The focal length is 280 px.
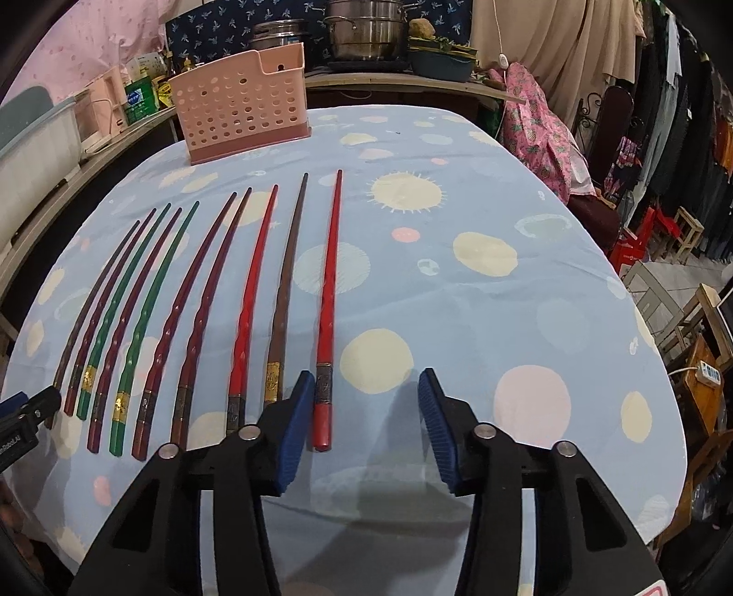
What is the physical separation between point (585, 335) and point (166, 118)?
945 millimetres

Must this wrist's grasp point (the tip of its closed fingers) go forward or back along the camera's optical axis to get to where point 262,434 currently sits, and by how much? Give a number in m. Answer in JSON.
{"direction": "back", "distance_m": 0.056}

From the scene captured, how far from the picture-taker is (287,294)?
16.1 centimetres

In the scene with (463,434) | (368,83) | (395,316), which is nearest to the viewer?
(463,434)

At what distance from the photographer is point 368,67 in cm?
70.6

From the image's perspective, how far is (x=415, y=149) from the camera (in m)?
0.29

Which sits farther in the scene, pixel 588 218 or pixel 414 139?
pixel 588 218

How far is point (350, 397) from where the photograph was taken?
0.412ft

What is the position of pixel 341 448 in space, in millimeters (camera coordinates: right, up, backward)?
(-12, -60, -111)

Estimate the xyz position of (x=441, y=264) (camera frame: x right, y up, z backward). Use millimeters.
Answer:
(46, 28, -175)

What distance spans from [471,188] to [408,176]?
60 mm

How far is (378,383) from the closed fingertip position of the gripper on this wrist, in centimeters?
0.4

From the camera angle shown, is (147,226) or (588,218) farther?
(588,218)

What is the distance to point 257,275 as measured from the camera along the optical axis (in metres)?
0.17

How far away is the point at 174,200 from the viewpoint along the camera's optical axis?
250 mm

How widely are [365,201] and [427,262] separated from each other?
0.08 meters

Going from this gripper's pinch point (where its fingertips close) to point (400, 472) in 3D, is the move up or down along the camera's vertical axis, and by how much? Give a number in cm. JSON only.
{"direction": "down", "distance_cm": 3.2}

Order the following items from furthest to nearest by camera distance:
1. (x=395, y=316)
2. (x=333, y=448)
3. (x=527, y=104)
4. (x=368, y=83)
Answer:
(x=527, y=104) → (x=368, y=83) → (x=395, y=316) → (x=333, y=448)

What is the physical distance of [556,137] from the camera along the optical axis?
0.72 m

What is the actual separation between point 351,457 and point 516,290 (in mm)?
135

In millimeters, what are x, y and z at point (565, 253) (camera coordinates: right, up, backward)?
(157, 44, -185)

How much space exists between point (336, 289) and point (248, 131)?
0.984ft

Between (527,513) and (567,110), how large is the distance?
151.1cm

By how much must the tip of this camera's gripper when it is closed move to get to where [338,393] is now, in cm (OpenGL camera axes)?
(-1.5, -0.3, 0.2)

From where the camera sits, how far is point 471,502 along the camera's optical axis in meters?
0.09

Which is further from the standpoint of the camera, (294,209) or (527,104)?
(527,104)

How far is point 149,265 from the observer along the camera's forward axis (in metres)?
0.19
